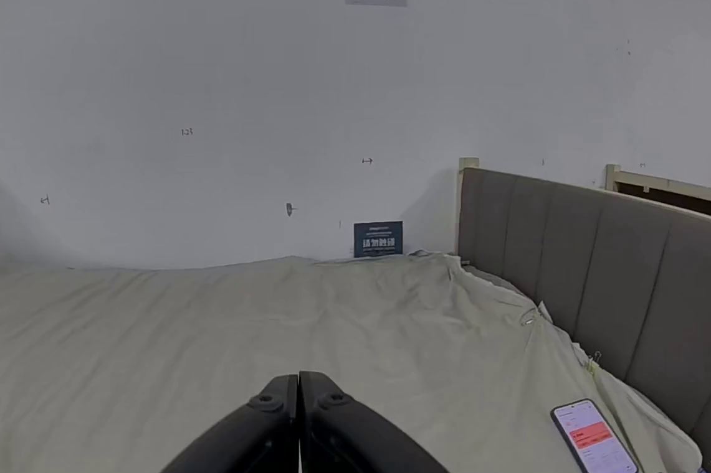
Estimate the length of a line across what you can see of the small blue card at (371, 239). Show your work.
Actual span ≈ 17.3 cm
Opposite edges: (354, 240), (402, 238)
Span in pixels = √((402 - 354)² + (240 - 238)²) = 48 px
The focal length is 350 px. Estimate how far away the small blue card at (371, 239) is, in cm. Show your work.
Depth = focal length × actual span / span in pixels = 350 × 17.3 / 48 = 126.1 cm
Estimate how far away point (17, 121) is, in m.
1.094
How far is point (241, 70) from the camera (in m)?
1.103
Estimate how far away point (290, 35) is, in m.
1.083
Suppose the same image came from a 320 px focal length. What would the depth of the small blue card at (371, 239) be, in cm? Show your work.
Depth = focal length × actual span / span in pixels = 320 × 17.3 / 48 = 115.3 cm
